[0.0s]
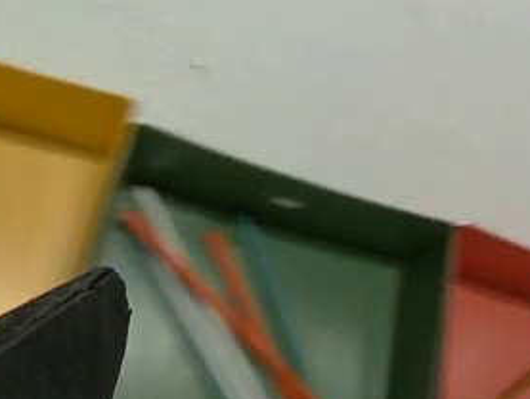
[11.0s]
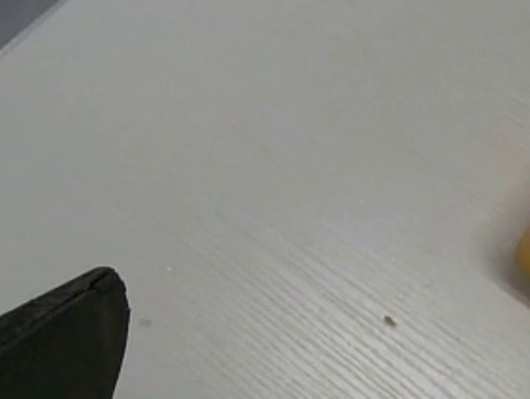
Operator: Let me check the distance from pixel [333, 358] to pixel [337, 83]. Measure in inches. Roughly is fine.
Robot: 6 inches.
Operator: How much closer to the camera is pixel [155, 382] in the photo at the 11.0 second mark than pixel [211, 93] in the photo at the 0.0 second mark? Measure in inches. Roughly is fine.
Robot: 4 inches.
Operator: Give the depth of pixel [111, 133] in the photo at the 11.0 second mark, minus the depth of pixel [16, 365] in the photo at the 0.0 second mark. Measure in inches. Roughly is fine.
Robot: 12 inches.
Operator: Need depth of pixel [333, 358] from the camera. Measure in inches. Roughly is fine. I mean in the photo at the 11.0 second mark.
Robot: 15 inches.
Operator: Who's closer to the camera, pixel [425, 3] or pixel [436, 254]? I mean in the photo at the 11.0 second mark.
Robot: Pixel [436, 254].
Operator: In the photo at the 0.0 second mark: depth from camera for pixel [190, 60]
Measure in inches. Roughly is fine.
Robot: 18 inches.
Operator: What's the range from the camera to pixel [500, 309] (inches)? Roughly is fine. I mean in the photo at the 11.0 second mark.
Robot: 15 inches.
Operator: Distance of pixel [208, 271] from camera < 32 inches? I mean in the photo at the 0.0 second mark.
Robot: Yes.
